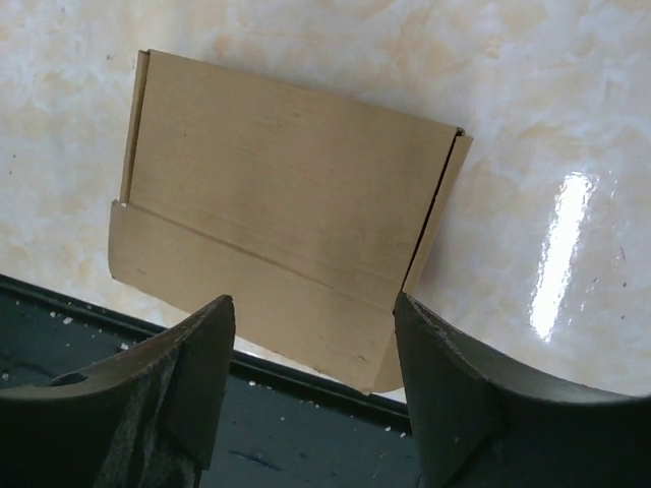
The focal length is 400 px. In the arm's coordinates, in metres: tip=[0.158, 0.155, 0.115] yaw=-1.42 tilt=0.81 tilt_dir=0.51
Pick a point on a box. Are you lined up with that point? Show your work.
Box: pixel (288, 198)
Spot straight below the gripper: (355, 274)
Offset right in the image ≈ -0.036 m
Offset up in the image ≈ 0.038 m
Image right, in the arm's axes = (cos(yaw), sin(yaw)) = (cos(-1.42), sin(-1.42)) = (0.150, -0.989)
Image up, in the arm's axes = (-sin(yaw), cos(yaw)) = (0.989, 0.150)
Move = offset right · image right + offset up · image up = -0.036 · (0.150, -0.989) + 0.038 · (0.989, 0.150) = (0.032, 0.041) m
Goal = tip + move = (0.158, 0.155) + (0.032, 0.041) = (0.190, 0.196) m
Length of the move = √(0.032² + 0.041²) = 0.052 m
Lined up (within 0.02 m)? 0.052 ≥ 0.02, so no
